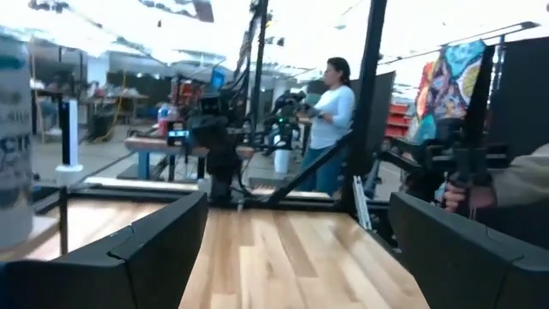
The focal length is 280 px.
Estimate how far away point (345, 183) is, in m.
0.799
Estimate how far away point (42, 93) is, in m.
4.343
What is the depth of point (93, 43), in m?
4.472
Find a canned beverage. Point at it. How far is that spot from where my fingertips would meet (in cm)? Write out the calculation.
Where the fingertips would meet: at (302, 205), depth ~ 11.0 cm
Canned beverage: at (15, 118), depth ~ 20.1 cm
Ahead = object depth - fingertip depth = 20.1 - 11.0 = 9.1 cm
Right of the fingertips ~ -20.1 cm
Down from the fingertips ~ -4.7 cm
Distance = sqrt(ahead**2 + right**2 + down**2) = sqrt(9.1**2 + (-20.1)**2 + (-4.7)**2) = 22.6 cm
